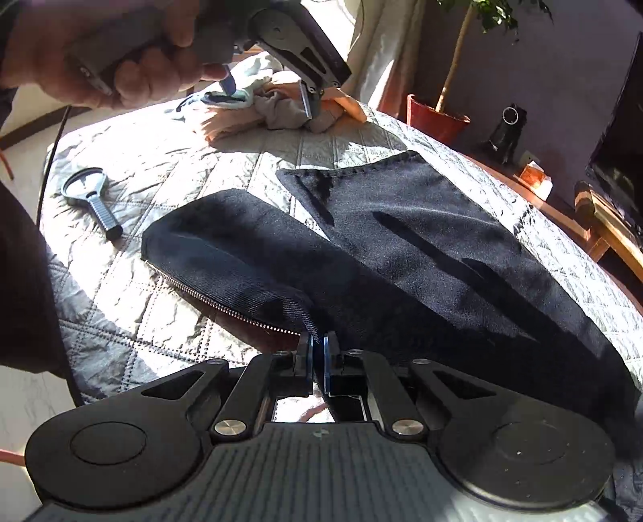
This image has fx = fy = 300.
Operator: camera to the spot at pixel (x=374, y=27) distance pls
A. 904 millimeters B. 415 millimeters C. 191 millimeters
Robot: A
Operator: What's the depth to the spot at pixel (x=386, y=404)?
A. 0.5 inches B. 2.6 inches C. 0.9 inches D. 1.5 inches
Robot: B
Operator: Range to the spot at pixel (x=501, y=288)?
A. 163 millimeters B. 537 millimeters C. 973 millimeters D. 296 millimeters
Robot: D
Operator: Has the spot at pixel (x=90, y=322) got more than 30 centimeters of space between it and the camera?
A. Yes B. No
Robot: B
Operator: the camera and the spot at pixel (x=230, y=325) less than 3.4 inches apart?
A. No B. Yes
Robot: A
